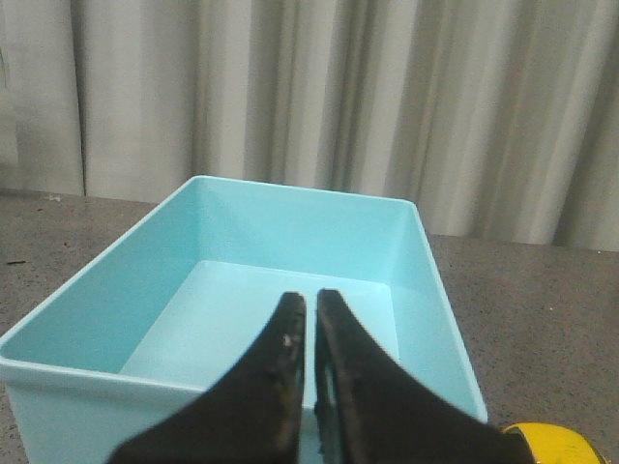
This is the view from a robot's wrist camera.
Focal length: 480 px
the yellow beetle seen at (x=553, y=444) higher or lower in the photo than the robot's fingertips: lower
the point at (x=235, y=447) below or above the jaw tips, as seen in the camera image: below
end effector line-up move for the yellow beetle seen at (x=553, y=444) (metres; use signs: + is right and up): [+0.151, -0.164]
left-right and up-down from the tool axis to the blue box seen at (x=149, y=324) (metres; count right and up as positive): [-0.131, -0.157]
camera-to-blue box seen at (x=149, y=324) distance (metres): 0.402
